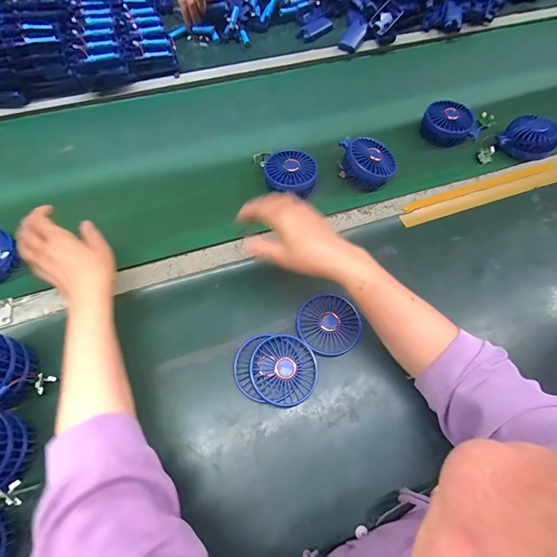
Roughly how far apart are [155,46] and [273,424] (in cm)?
72.9

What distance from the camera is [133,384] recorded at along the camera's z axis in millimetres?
427

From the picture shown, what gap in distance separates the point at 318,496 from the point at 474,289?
400mm

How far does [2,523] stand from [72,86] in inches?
27.16

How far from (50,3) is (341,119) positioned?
0.638 meters

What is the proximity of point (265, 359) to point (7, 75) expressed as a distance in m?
0.682

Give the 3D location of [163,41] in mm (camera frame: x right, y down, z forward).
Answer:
(-231, -478, 674)

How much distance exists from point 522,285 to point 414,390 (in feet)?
0.885

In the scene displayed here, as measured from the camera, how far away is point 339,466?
0.404 meters

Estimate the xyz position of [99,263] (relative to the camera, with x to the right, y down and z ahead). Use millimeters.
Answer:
(-219, -18, 410)

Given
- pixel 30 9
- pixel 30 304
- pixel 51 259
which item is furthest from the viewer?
pixel 30 9

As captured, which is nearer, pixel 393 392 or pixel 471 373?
pixel 471 373

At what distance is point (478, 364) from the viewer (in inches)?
14.25

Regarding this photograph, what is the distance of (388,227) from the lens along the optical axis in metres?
0.548

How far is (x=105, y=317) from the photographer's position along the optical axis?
0.383 metres

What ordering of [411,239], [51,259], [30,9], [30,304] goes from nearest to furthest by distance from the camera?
[51,259] → [30,304] → [411,239] → [30,9]

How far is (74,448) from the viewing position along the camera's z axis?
0.941ft

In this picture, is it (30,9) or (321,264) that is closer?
(321,264)

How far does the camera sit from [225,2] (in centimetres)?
70.7

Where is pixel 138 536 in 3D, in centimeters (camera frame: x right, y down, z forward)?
(-10.1, 18.6, 24.1)

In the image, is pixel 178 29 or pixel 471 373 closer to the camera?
pixel 471 373

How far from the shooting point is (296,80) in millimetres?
721

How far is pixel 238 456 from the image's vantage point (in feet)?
1.313
